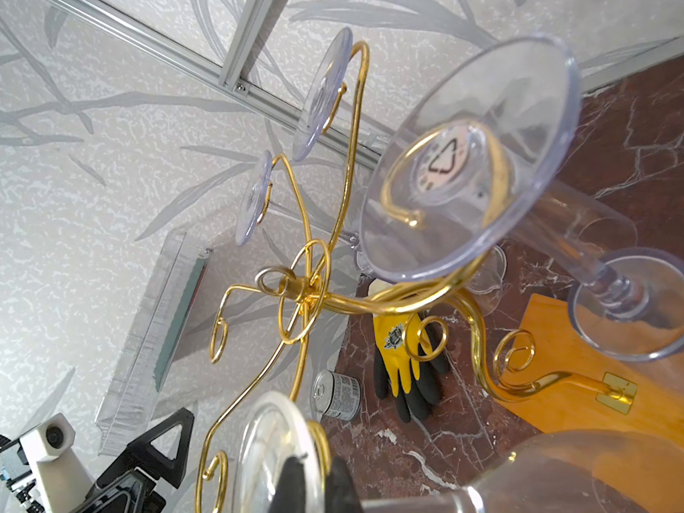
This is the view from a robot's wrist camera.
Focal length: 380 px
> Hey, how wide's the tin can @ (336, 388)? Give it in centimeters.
About 9.0 cm.
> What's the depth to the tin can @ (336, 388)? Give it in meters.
About 0.657 m.
